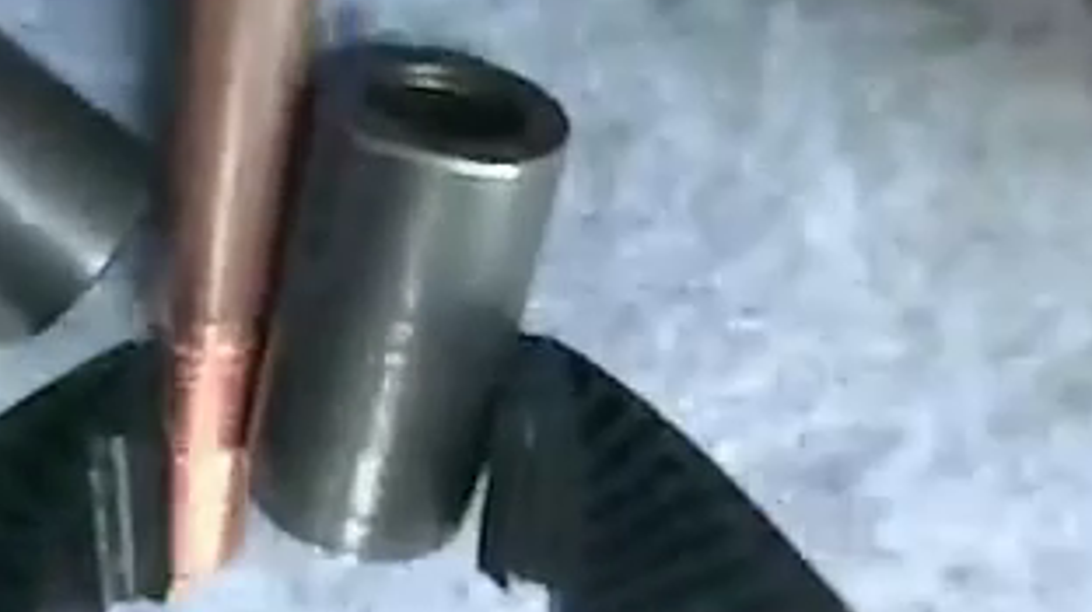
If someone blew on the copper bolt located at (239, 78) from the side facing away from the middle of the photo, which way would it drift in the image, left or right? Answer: Right.
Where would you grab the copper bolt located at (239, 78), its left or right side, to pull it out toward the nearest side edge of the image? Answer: Left.
